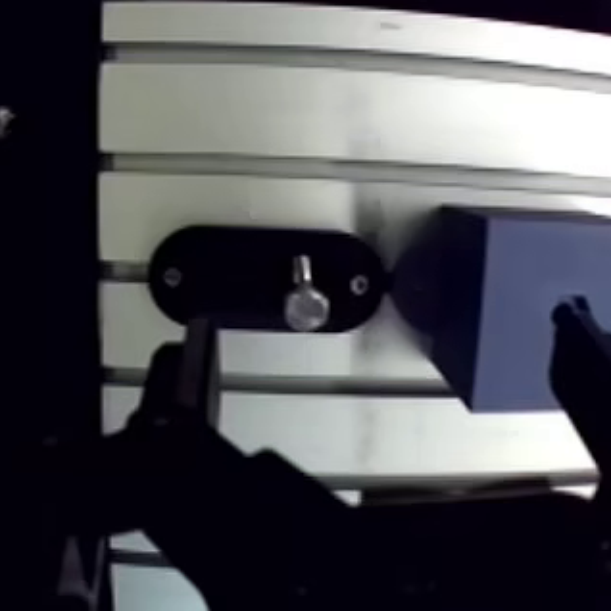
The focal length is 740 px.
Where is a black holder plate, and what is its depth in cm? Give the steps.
Position in the image: (223, 264)
Opposite edges: (148, 275), (386, 284)
Span in pixels = √((386 - 148)² + (284 - 275)²) = 238 px
Physical span ≈ 10.5 cm
Depth = focal length × physical span / span in pixels = 740 × 10.5 / 238 = 32.6 cm
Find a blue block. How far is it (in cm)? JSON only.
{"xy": [510, 260], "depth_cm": 26.0}
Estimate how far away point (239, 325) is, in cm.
32.2
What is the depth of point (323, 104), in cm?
32.2
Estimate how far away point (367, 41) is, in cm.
31.8
